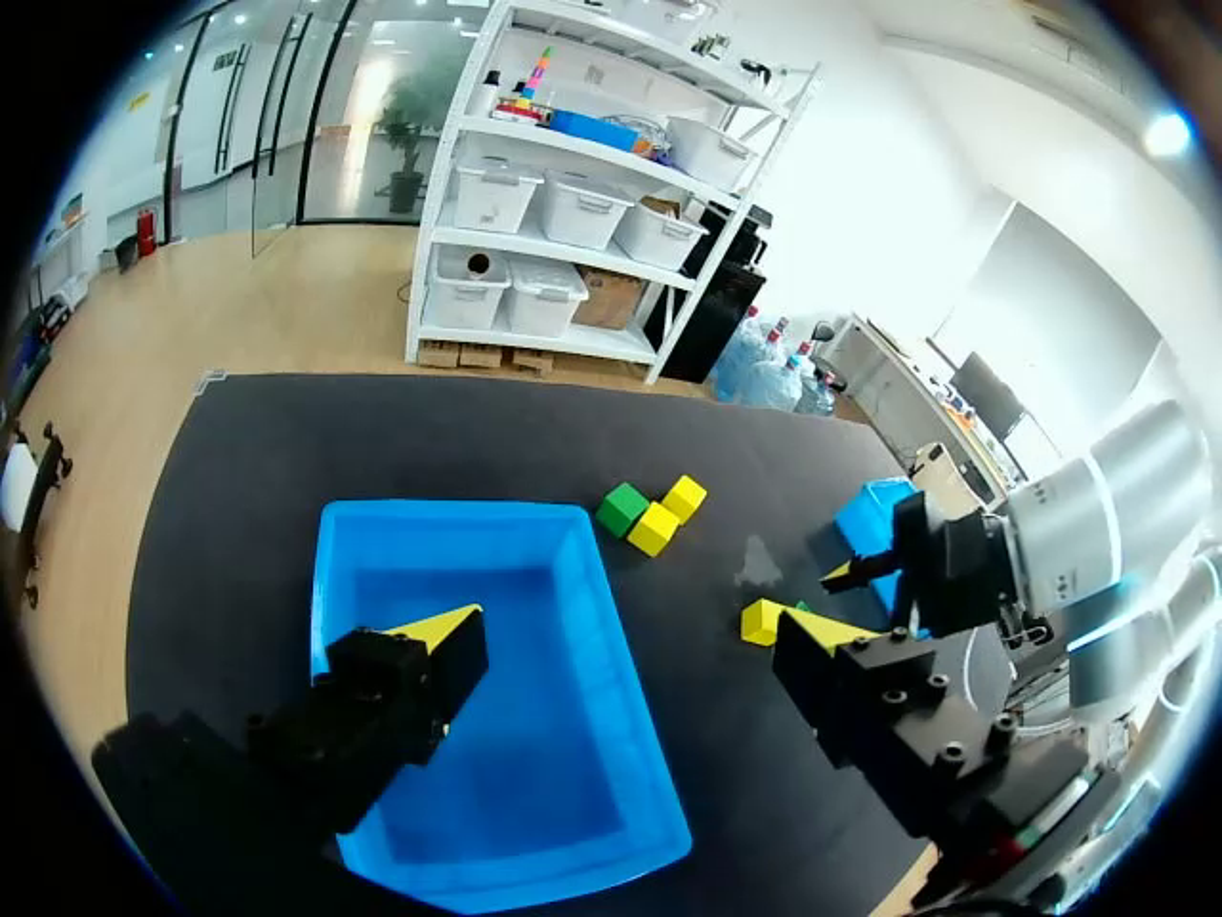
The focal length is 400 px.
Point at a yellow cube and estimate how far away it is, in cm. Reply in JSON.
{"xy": [655, 526], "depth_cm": 33.5}
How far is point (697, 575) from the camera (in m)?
0.353
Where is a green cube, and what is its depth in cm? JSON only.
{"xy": [625, 505], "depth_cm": 33.9}
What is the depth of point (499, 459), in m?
0.352
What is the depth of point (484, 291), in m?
1.302
